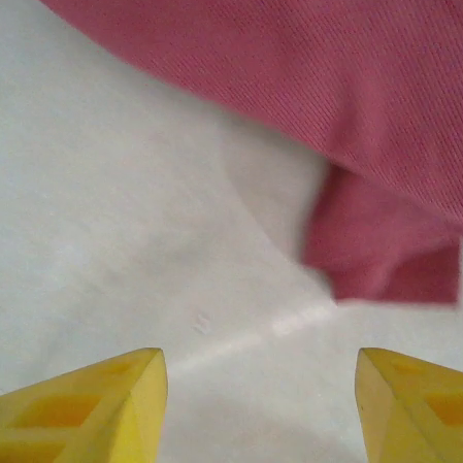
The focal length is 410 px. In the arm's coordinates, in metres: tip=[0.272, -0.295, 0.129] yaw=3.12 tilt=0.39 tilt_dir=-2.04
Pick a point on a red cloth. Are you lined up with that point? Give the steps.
Red cloth: pixel (445, 104)
Going straight down, the gripper lands at: (221, 265)
Error right in the image ≈ 0.083 m
Error up in the image ≈ 0.071 m
Image right, in the arm's axes = (cos(yaw), sin(yaw)) = (cos(3.12), sin(3.12)) = (-1.000, 0.022)
Image up, in the arm's axes = (-sin(yaw), cos(yaw)) = (-0.022, -1.000)
Move = error right × image right + error up × image up = 0.083 × (-1.000, 0.022) + 0.071 × (-0.022, -1.000) = (-0.085, -0.069) m
Goal = tip + move = (0.272, -0.295) + (-0.085, -0.069) = (0.187, -0.364) m
Distance to move = √((-0.085)² + (-0.069)²) = 0.109 m
Lined up (within 0.02 m)? 0.109 ≥ 0.02, so no
